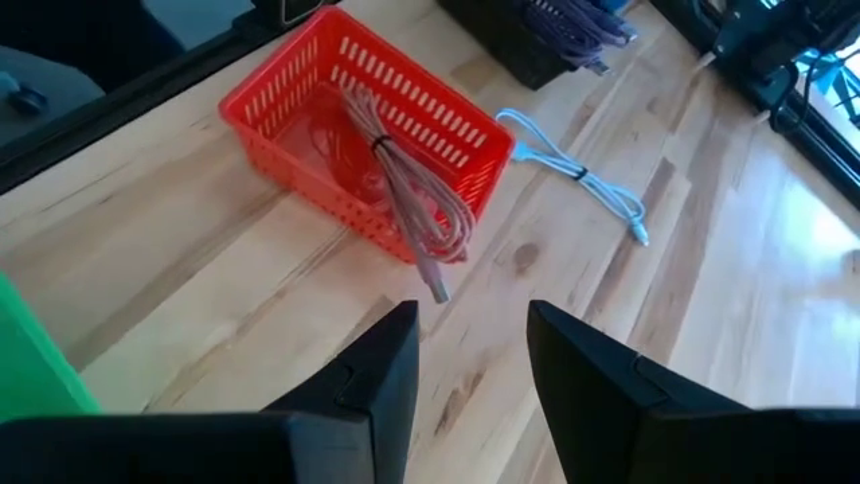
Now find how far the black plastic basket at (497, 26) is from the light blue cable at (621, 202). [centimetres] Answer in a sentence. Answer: The segment joining the light blue cable at (621, 202) and the black plastic basket at (497, 26) has a length of 19.2 centimeters.
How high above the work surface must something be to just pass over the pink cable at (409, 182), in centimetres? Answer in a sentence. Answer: Measured up from the work surface, the highest point of the pink cable at (409, 182) is at 9.6 centimeters.
